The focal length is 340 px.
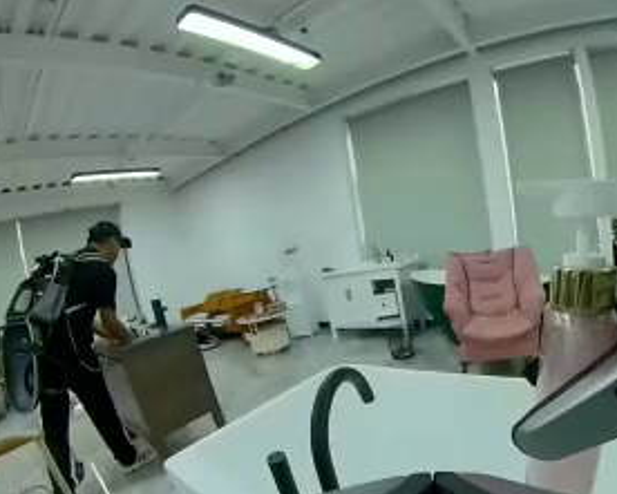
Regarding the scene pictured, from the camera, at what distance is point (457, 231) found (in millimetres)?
3186

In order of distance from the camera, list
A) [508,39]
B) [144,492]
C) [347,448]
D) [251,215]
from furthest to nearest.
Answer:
[251,215] → [508,39] → [144,492] → [347,448]

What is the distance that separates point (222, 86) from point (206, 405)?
2.359 m

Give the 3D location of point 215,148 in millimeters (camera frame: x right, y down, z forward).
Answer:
(-1381, -1441, 5208)

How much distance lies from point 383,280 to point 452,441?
8.200 ft

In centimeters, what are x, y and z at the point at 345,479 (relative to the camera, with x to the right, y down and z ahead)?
(6.9, 66.5, 83.6)

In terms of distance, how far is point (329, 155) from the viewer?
4119mm

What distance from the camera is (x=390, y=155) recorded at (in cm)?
365.9

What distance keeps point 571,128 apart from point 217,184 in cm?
487.8

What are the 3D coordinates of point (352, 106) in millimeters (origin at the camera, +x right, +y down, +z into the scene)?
(433, -1622, 3865)

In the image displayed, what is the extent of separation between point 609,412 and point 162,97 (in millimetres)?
4124

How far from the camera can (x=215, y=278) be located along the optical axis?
19.412ft

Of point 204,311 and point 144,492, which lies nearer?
point 144,492

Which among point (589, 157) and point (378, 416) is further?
point (589, 157)

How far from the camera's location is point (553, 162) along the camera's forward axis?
98.48 inches

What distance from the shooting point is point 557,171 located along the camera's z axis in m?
2.473

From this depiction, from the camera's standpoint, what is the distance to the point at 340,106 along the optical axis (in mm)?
3967

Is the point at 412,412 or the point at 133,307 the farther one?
the point at 133,307

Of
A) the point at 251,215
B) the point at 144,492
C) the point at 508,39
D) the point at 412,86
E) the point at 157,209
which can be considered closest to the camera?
the point at 144,492

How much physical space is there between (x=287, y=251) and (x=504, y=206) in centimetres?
256.5

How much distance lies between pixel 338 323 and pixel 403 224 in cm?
129.3

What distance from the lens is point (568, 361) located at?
0.123m

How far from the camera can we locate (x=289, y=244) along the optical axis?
15.366ft
